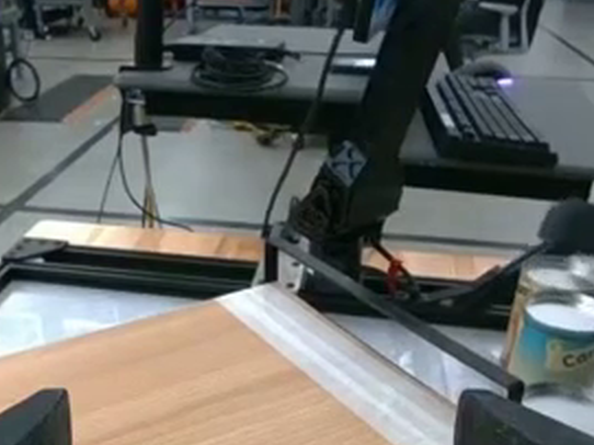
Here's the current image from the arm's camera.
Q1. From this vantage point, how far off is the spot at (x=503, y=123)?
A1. around 111.4 centimetres

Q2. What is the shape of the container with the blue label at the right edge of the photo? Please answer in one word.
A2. Cylindrical

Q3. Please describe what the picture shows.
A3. The picture shows an indoor workspace with a light brown panel in the foreground, black mechanical equipment in the middle, containers at the right, and a dark desk holding a keyboard and coiled cables behind.

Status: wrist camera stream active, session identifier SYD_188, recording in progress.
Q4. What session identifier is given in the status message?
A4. The session identifier is SYD_188.

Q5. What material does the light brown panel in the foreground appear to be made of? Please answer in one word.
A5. Wood

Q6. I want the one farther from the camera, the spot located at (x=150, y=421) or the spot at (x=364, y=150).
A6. the spot at (x=364, y=150)

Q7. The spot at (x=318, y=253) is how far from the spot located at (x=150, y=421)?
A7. around 41.1 centimetres

